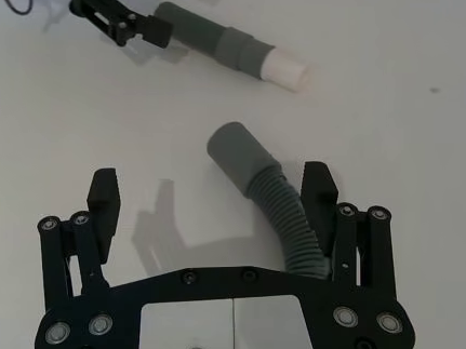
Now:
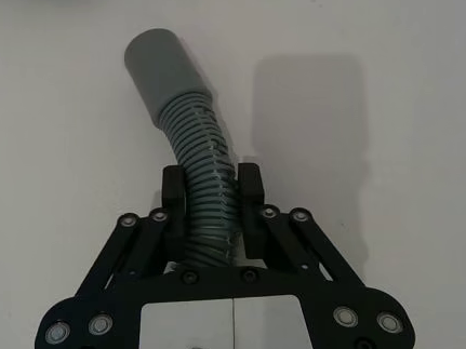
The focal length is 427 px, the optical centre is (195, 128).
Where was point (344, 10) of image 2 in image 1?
[374, 123]
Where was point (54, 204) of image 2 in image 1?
[140, 249]
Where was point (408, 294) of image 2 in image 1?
[424, 346]
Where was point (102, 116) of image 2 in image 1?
[182, 183]
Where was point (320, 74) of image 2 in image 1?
[356, 169]
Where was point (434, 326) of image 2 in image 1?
out of view
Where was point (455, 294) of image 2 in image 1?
out of view
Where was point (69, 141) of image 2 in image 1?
[154, 200]
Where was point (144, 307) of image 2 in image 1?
on the gripper
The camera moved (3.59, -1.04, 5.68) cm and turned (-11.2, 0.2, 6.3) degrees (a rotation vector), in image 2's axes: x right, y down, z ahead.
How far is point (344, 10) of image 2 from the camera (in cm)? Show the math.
In image 1: (374, 123)
Lens distortion: small
Corrected for the turn = (374, 123) rotated by (11.2, -0.2, -6.3) degrees = (371, 18)
Shift in x = 371 - 344 = 27 px
Pixels from centre = 371 - 195 = 176 px
Depth = (focal length * move right - pixels from centre * move ahead) / shift = (427 * 3.59 - 176 * 5.68) / 27 = (1532.93 - 999.68) / 27 = 533.25 / 27 = 19.8 cm
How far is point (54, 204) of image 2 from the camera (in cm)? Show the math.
In image 1: (140, 249)
Lens distortion: small
Corrected for the turn = (140, 249) rotated by (11.2, -0.2, -6.3) degrees = (149, 168)
Shift in x = 149 - 54 = 95 px
Pixels from centre = 149 - 195 = -46 px
Depth = (focal length * move right - pixels from centre * move ahead) / shift = (427 * 3.59 - (-46) * 5.68) / 95 = (1532.93 - (-261.28)) / 95 = 1794.21 / 95 = 18.9 cm
